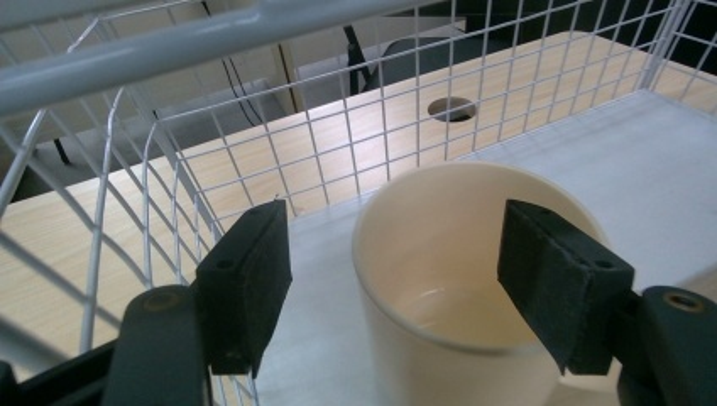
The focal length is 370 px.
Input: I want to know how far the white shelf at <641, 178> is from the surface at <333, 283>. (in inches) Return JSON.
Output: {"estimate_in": 9.0}
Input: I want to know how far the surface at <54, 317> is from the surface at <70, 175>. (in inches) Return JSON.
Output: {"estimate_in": 71.3}
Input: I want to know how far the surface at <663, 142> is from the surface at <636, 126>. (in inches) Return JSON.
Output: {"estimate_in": 1.0}
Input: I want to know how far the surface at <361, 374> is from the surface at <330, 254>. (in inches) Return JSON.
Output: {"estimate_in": 3.1}
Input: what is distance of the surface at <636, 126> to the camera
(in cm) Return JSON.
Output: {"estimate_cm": 30.1}
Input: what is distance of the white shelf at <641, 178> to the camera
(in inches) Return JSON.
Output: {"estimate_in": 10.2}
